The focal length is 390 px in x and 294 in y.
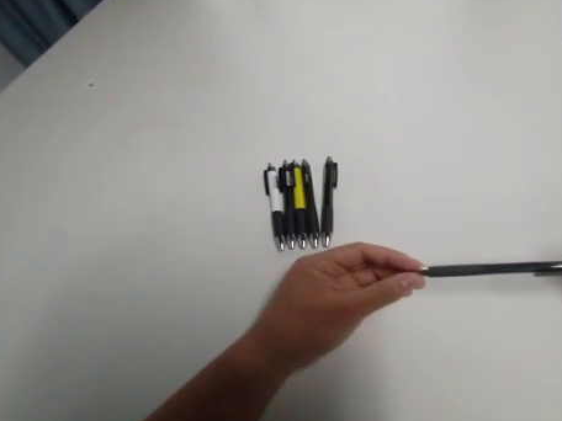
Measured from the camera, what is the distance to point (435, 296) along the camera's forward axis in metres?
0.317

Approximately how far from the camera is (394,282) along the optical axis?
268 millimetres

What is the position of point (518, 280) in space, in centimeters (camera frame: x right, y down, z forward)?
(19.7, 7.7, 30.2)

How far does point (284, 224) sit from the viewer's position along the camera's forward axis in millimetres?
384

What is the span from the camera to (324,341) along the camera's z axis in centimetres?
26.7

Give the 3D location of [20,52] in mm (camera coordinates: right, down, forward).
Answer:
(-826, -683, 1316)

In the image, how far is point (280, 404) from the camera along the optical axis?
0.309m

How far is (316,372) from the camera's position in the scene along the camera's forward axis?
12.27 inches

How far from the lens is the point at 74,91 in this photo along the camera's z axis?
660 millimetres

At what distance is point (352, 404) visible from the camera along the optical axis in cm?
29.1

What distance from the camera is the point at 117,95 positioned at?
645 millimetres

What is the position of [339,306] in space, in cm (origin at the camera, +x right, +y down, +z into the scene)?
(4.1, 8.4, 26.3)

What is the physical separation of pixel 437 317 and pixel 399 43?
0.527 meters
